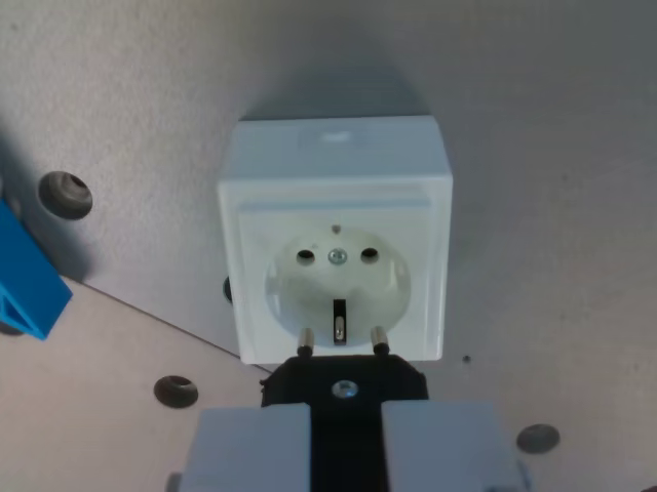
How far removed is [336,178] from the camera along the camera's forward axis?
6.32 inches

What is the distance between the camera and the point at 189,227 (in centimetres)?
21.8

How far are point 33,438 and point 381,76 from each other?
21.2 centimetres

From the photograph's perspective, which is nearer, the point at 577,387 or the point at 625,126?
the point at 625,126

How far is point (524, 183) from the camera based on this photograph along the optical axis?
207mm

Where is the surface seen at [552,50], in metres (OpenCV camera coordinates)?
(0.066, -0.059, 0.186)

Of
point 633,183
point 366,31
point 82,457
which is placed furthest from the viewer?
point 82,457

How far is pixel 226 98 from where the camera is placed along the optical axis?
195 mm

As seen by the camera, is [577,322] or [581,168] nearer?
[581,168]

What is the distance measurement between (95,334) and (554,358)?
17.7 cm

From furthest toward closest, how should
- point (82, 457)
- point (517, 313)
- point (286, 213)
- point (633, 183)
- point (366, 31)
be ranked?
point (82, 457)
point (517, 313)
point (633, 183)
point (366, 31)
point (286, 213)

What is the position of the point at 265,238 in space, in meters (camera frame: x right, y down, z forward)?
(-0.017, -0.003, 0.165)

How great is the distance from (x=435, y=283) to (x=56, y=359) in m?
0.162

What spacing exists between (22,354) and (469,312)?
0.174m

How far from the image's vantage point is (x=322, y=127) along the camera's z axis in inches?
7.49

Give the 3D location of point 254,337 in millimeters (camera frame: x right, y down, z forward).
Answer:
(-22, 25, 182)

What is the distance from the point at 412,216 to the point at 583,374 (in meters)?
0.131

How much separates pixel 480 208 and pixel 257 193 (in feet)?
0.283

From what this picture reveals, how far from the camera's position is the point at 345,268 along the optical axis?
0.187m

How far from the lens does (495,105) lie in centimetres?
19.4

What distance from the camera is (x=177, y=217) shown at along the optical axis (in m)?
0.217

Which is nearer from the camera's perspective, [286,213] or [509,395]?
[286,213]

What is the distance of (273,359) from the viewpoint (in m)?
0.185
